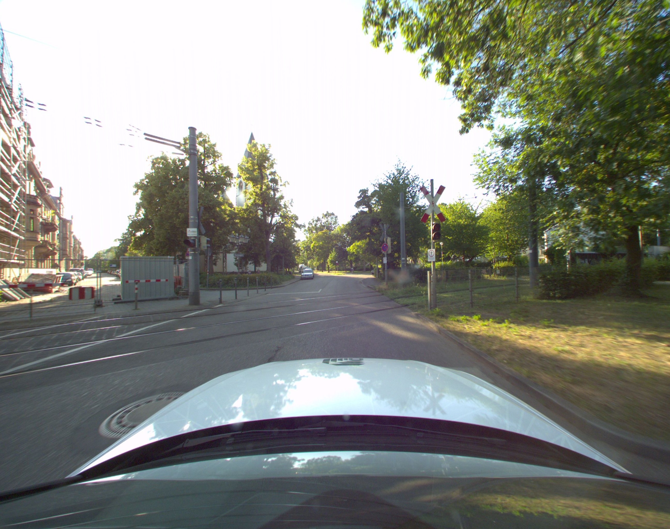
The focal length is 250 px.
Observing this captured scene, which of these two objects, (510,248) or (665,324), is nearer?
(665,324)

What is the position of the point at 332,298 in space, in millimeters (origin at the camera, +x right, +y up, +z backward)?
(-373, -1688, -12187)

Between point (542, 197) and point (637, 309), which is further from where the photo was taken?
point (542, 197)

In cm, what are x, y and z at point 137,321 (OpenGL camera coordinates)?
(-590, -169, -731)

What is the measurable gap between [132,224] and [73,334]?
42688mm

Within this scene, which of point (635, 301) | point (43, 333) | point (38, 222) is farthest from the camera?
point (38, 222)

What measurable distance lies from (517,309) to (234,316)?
8647mm

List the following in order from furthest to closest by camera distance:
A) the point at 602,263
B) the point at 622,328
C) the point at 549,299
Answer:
1. the point at 602,263
2. the point at 549,299
3. the point at 622,328

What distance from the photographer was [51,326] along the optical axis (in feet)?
22.7

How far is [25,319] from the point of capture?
8131 millimetres

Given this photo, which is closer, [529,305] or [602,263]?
[529,305]

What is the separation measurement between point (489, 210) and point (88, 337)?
3654 centimetres

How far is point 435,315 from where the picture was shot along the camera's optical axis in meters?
6.96

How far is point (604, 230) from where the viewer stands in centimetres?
669

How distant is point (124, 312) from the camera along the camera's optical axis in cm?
905

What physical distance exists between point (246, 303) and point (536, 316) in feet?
33.1

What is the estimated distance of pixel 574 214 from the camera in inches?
276

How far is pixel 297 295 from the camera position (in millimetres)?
13790

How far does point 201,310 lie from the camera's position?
30.5 feet

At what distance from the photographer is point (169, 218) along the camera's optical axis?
94.3 ft

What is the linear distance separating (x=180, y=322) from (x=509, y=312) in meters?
8.85

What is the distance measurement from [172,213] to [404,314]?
88.7 ft

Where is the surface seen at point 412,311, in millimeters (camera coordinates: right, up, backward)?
(2282, -1498, -7874)
